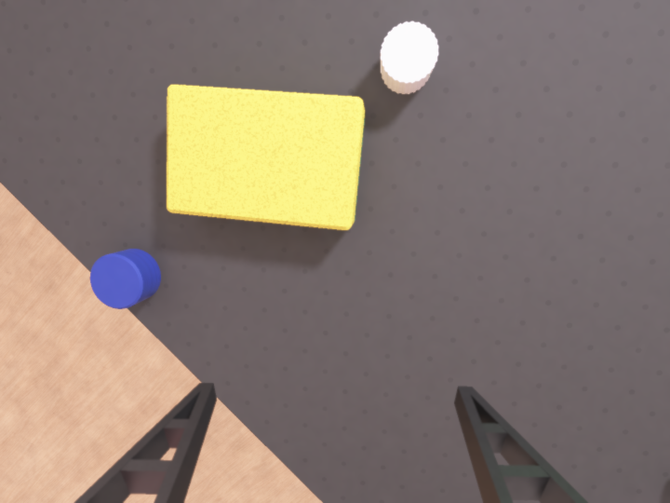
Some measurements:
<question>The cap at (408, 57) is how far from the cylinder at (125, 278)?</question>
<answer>19.3cm</answer>
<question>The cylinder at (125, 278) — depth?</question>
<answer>22.2cm</answer>
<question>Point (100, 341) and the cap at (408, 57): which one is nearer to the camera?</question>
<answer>the cap at (408, 57)</answer>
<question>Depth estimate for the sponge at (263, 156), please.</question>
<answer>19.2cm</answer>
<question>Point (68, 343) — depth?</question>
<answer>105.2cm</answer>
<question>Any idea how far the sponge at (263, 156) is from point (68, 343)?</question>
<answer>114.4cm</answer>
